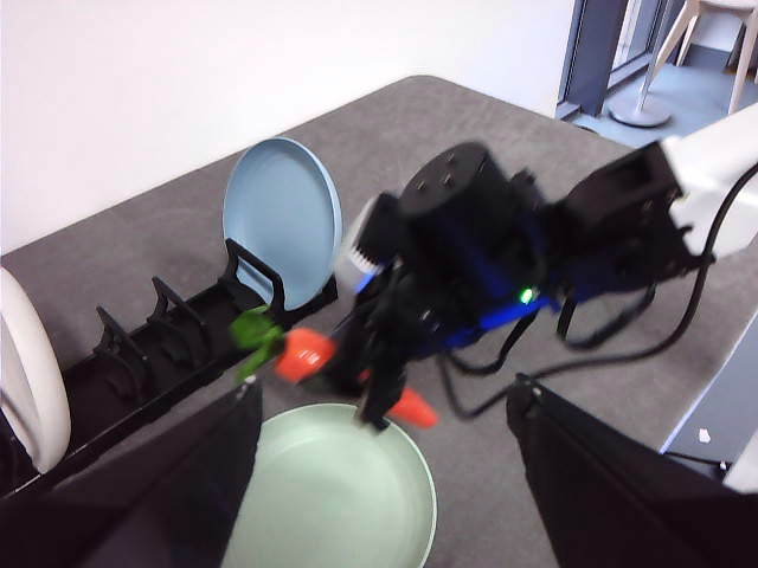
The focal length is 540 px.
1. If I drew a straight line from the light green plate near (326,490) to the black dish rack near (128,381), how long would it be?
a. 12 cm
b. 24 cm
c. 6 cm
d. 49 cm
b
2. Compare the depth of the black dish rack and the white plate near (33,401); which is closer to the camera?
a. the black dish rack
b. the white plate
b
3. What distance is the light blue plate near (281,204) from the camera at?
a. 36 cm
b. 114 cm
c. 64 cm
c
